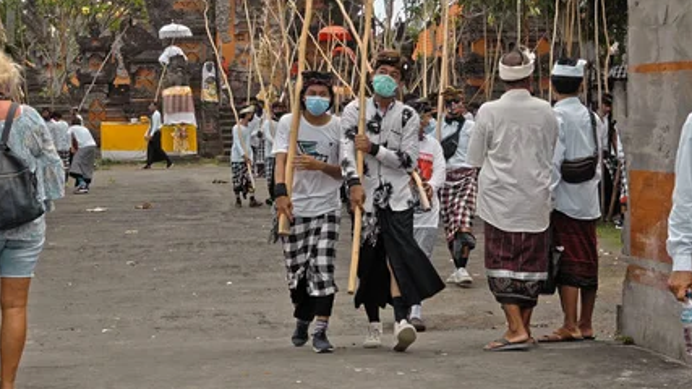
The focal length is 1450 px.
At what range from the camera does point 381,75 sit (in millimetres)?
8918

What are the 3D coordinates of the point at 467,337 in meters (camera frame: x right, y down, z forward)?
(0.80, 0.94, 9.53)

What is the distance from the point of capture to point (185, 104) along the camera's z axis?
42.9 m

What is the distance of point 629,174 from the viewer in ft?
28.7

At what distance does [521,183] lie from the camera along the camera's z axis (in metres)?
8.80

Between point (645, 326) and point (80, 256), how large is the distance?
8.69 metres

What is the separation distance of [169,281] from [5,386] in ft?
20.6

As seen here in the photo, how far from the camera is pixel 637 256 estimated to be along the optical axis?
8.69m

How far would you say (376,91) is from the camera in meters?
8.90

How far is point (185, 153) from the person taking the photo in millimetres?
42744

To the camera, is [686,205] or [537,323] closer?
[686,205]

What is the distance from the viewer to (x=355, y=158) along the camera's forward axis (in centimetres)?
876

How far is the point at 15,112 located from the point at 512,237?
3.13 metres

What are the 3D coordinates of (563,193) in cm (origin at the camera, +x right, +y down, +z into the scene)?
(138, -1, 919)

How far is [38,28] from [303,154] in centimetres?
4089

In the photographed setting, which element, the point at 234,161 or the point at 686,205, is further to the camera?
the point at 234,161

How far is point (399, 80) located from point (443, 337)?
177 centimetres

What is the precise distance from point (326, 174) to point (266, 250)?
730 cm

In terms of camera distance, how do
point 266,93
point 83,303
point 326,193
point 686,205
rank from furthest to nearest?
point 266,93
point 83,303
point 326,193
point 686,205

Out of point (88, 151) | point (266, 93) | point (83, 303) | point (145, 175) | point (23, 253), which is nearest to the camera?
point (23, 253)

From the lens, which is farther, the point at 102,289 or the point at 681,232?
the point at 102,289

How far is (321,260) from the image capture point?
8.84 meters

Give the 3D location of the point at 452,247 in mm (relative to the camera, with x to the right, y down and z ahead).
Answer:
(933, 460, 12617)
